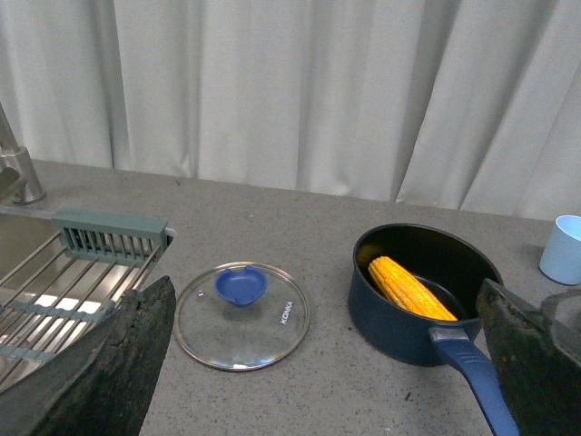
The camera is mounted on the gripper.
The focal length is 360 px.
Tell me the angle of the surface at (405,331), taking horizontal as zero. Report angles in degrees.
~85 degrees
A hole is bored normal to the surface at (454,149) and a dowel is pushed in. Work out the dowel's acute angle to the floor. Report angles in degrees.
~3 degrees
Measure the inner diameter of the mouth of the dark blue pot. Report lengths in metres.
~0.157 m
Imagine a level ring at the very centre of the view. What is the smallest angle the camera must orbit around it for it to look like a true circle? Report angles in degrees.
~57 degrees
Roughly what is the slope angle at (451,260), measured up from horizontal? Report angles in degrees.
~88 degrees
